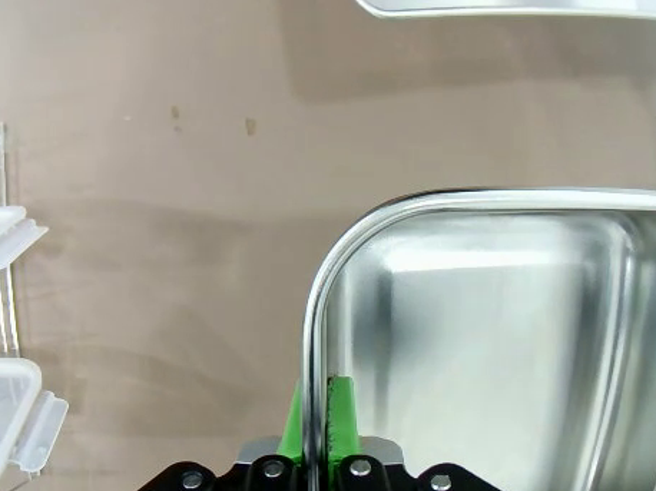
### Camera-to-surface at (216, 169) range, in metres? Just the number.
0.370

### I want to know how far the surface at (109, 66) is from the camera. Give it in metres. Just the number.
0.369

### What distance is the surface at (489, 98) from the camera at, in metres? Just the number.
0.380

### Estimate depth: the surface at (616, 66). Give it in metres. Just the number.
0.386

